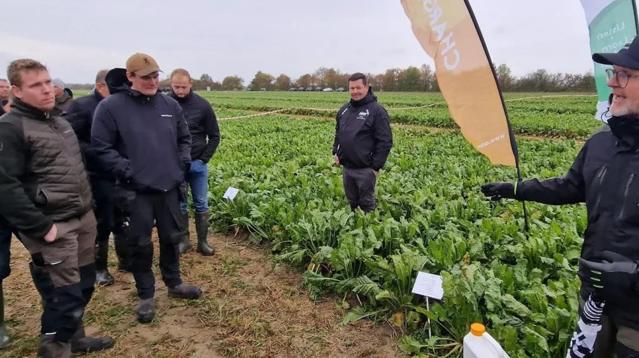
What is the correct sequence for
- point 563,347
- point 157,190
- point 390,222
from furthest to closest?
point 390,222, point 157,190, point 563,347

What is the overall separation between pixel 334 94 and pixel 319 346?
63.8 m

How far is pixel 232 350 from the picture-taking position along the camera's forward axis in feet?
11.7

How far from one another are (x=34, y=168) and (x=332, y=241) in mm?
3205

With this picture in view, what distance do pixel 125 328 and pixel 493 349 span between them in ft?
11.2

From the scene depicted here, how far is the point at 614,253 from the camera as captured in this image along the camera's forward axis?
190 cm

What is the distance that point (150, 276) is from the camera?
163 inches

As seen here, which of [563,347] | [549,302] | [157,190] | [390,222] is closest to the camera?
[563,347]

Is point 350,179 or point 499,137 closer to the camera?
point 499,137

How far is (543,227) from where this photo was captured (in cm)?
488

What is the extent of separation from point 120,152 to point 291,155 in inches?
315

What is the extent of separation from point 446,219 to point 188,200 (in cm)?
481

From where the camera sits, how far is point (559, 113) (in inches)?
1031

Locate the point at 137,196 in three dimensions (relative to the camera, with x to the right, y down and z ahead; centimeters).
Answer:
(-177, 17, 390)

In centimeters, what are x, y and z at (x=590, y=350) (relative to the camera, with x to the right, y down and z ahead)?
(157, 100, 218)

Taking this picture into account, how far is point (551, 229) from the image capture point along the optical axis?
4556 millimetres

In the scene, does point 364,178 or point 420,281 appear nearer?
point 420,281

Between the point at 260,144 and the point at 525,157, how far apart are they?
8.48m

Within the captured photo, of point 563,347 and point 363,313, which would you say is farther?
point 363,313

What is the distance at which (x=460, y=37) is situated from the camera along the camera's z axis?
368 cm

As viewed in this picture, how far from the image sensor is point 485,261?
433cm

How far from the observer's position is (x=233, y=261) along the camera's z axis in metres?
5.40

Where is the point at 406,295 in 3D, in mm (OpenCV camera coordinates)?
(861, 1151, 3813)
